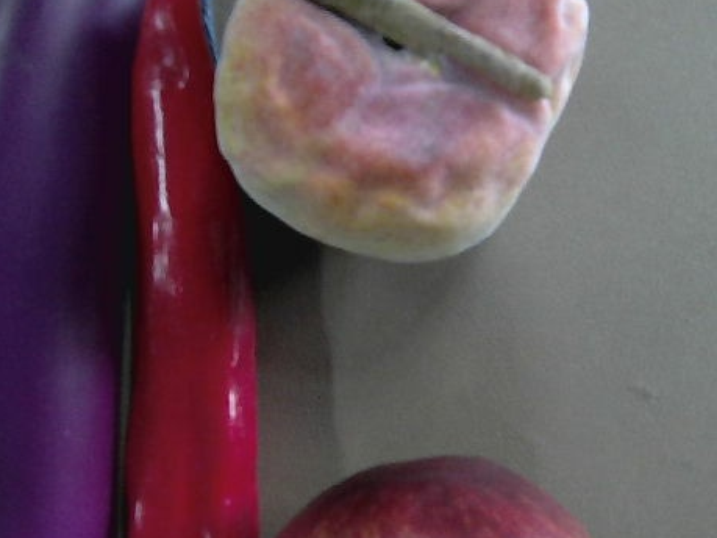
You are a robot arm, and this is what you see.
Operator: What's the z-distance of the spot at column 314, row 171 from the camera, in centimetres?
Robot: 12.6
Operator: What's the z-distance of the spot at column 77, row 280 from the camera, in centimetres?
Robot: 15.2
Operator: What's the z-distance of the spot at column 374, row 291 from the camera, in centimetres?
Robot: 18.5
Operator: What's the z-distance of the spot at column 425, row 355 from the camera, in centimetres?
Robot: 18.3
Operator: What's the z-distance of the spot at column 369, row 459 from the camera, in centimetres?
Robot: 18.1
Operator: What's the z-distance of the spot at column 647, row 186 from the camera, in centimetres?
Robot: 18.9
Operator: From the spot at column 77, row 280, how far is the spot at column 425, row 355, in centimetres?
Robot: 8.4
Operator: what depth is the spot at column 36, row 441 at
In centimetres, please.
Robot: 14.7
